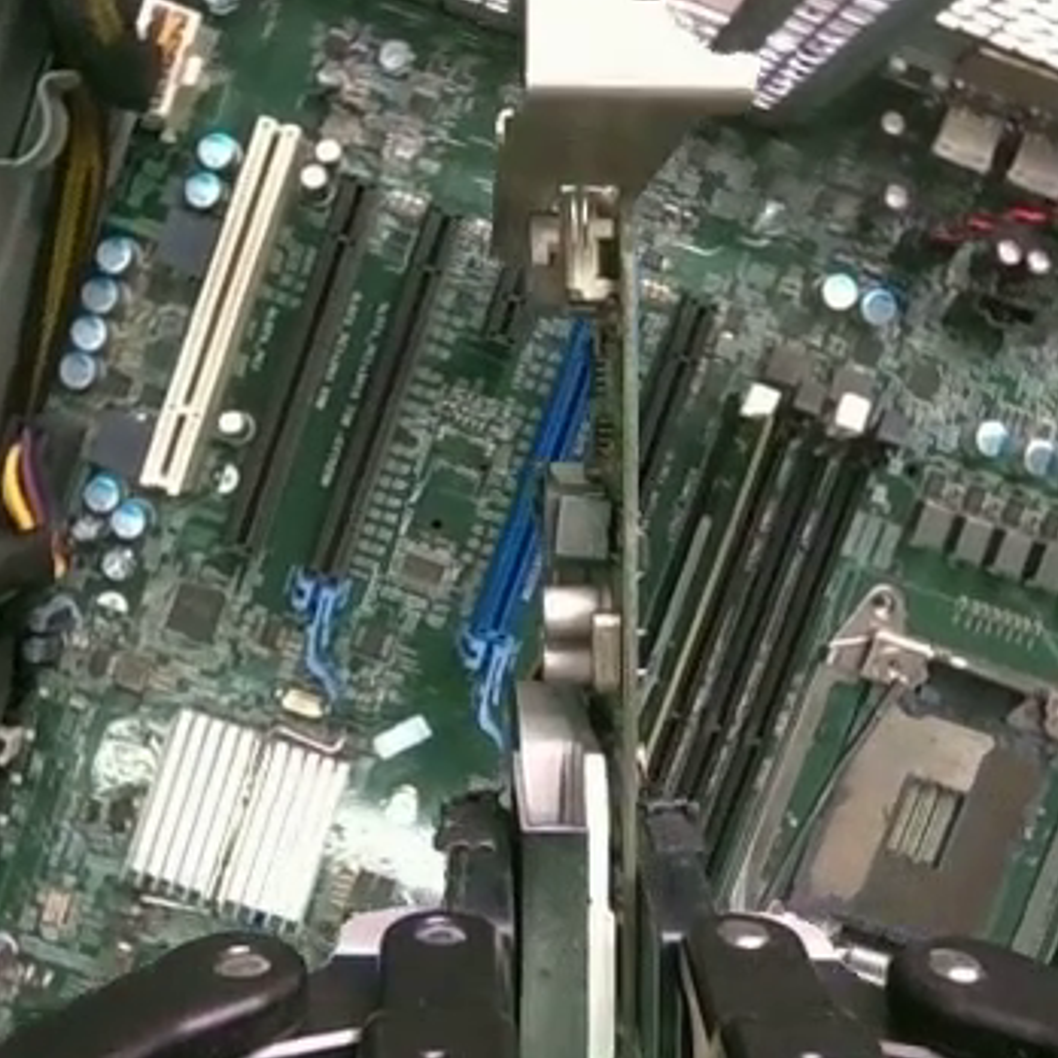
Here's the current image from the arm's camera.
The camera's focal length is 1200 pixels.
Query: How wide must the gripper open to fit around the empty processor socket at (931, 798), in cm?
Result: Roughly 4.6 cm
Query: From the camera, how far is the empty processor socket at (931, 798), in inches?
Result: Roughly 11.4 in
